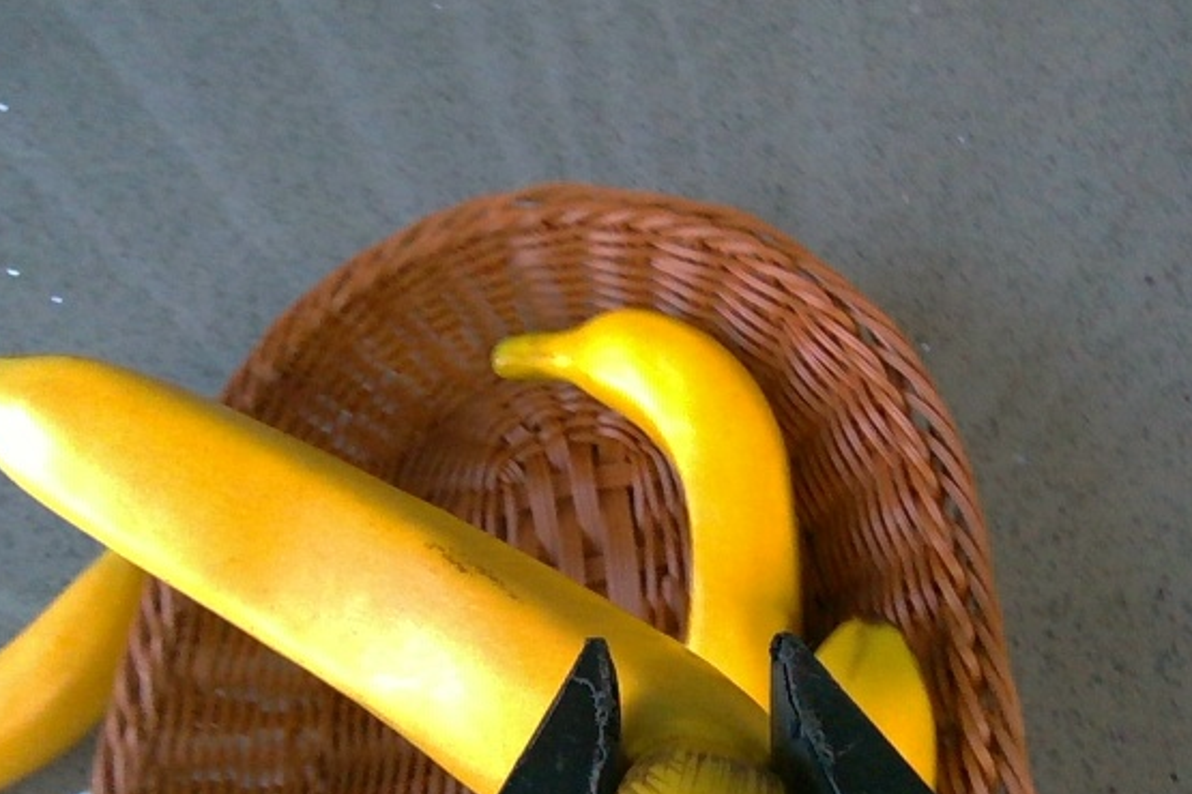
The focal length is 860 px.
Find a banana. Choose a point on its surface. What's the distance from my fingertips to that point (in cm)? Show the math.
Where the fingertips would meet: at (694, 665), depth ≈ 10.0 cm
Banana: at (22, 704), depth ≈ 27.8 cm
Forward = object depth - fingertip depth = 27.8 - 10.0 = 17.8 cm
Right of the fingertips ≈ -20.6 cm
Down from the fingertips ≈ 5.4 cm
Total distance = √(forward² + right² + down²) = √(17.8² + (-20.6)² + 5.4²) = 27.8 cm
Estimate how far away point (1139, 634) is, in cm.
27.1
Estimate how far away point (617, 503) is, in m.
0.295
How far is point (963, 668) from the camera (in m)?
0.211
